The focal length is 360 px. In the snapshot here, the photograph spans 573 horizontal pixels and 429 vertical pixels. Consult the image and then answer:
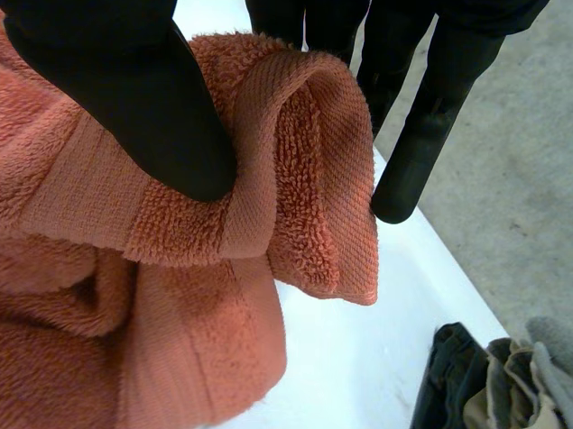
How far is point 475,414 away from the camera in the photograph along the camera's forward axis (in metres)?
0.26

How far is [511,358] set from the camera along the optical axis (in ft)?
1.07

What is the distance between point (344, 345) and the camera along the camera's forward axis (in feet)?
0.91

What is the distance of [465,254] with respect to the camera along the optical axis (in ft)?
2.00

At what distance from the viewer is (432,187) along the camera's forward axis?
61.2 centimetres

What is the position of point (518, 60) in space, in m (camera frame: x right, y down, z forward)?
(0.336, -0.223, 0.511)

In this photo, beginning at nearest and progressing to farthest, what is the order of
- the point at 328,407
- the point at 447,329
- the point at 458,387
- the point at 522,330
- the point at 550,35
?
the point at 328,407, the point at 458,387, the point at 447,329, the point at 550,35, the point at 522,330

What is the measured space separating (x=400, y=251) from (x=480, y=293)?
261mm

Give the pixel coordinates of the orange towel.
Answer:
[295,177]

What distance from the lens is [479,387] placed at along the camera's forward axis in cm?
29.3

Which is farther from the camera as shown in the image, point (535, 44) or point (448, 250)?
point (448, 250)

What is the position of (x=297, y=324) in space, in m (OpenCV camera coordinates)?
(0.008, 0.078, 0.252)

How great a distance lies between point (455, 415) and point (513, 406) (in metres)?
0.05

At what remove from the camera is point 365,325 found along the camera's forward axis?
1.019ft

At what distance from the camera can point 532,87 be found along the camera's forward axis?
0.51 m

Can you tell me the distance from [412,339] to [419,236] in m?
0.22

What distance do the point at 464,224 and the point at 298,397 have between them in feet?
1.60
